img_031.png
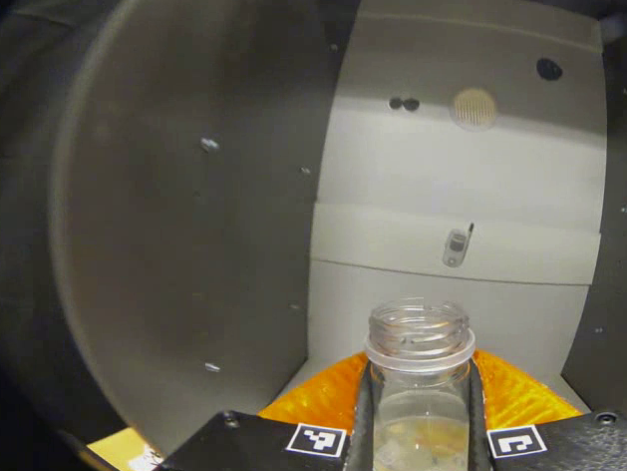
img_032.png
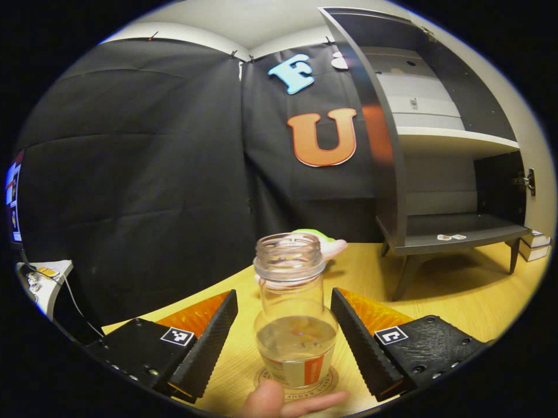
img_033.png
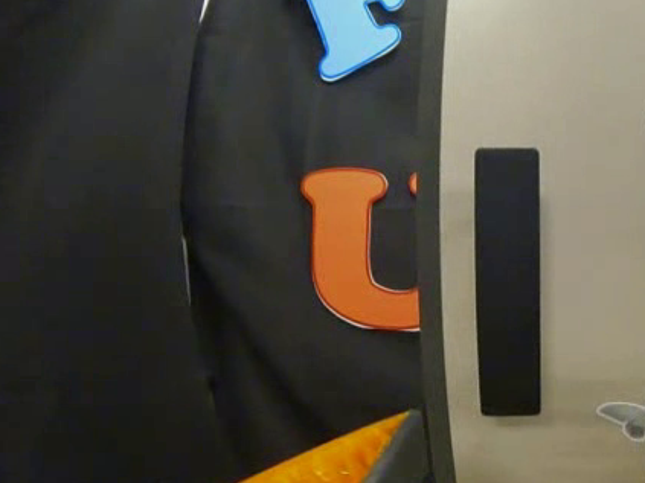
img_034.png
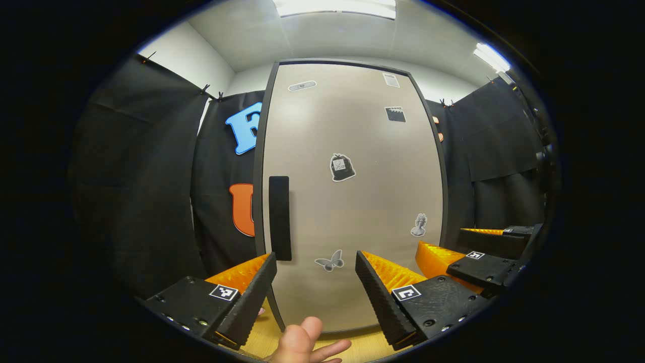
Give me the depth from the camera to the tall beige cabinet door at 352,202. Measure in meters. 0.257 m.
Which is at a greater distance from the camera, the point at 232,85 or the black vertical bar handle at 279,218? The point at 232,85.
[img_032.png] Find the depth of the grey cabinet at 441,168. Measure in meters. 0.353 m.
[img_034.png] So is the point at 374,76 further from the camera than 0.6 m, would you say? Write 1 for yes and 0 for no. 0
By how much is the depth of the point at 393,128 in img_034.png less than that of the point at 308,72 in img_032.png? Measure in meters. 0.414 m.
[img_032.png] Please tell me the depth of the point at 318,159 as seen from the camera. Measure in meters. 0.697 m.
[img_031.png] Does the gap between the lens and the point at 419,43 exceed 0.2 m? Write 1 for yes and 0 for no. 1
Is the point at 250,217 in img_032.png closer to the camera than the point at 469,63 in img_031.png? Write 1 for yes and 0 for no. 0
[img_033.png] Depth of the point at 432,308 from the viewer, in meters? 0.263 m.
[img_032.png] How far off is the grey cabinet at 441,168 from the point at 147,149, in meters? 0.955 m.
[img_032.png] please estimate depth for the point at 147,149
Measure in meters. 0.516 m.
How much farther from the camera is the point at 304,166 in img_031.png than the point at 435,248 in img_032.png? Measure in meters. 0.128 m.
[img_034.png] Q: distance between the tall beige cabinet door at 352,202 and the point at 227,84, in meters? 2.096 m.
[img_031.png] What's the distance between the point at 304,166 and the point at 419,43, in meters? 0.230 m.
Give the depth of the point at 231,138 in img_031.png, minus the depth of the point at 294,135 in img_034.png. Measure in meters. -0.062 m.
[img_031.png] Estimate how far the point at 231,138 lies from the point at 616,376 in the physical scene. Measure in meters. 0.434 m.
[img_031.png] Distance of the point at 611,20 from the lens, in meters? 0.177 m.
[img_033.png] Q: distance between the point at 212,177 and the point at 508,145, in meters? 0.734 m.
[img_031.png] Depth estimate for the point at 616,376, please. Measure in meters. 0.184 m.
